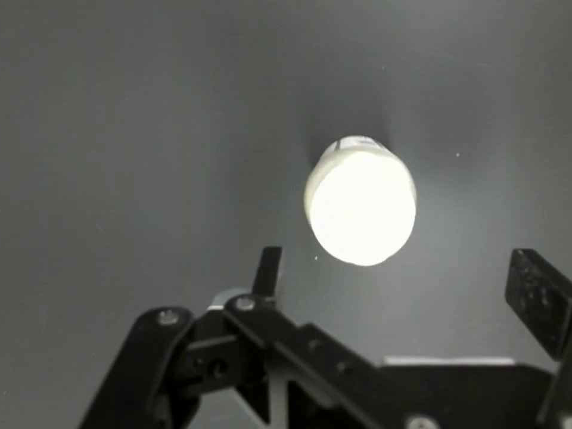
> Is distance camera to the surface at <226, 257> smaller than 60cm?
Yes
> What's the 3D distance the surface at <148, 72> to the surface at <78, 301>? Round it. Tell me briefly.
Straight line: 17cm.
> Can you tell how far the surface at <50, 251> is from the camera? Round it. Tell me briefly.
About 31cm from the camera.
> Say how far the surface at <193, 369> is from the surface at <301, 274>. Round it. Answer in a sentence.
The distance is about 18cm.
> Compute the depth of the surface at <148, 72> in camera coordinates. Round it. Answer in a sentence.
It's 27cm away.
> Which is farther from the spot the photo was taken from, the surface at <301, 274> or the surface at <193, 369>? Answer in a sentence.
The surface at <301, 274> is the farther one.
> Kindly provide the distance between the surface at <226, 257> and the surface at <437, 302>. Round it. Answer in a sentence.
The distance is about 14cm.
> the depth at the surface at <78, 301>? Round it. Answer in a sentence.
Its depth is about 32cm.
